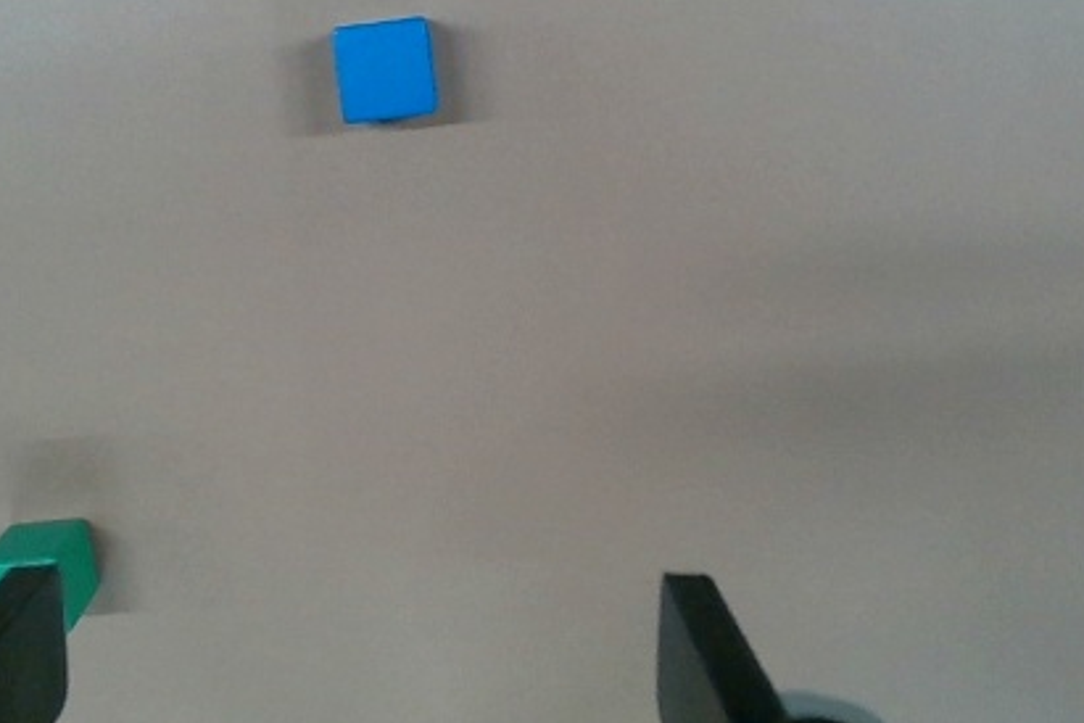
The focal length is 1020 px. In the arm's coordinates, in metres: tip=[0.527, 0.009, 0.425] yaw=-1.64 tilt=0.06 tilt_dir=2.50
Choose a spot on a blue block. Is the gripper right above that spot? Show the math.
Blue block: pixel (383, 59)
Where the gripper would land: (436, 210)
Gap right in the image ≈ -0.024 m
Gap up in the image ≈ 0.086 m
Image right, in the arm's axes = (cos(yaw), sin(yaw)) = (cos(-1.64), sin(-1.64)) = (-0.069, -0.998)
Image up, in the arm's axes = (-sin(yaw), cos(yaw)) = (0.998, -0.069)
Move = gap right × image right + gap up × image up = -0.024 × (-0.069, -0.998) + 0.086 × (0.998, -0.069) = (0.087, 0.018) m
New position = tip + move = (0.527, 0.009) + (0.087, 0.018) = (0.614, 0.027) m
Distance to move = √(0.087² + 0.018²) = 0.089 m
Lined up (within 0.02 m)? 0.089 ≥ 0.02, so no
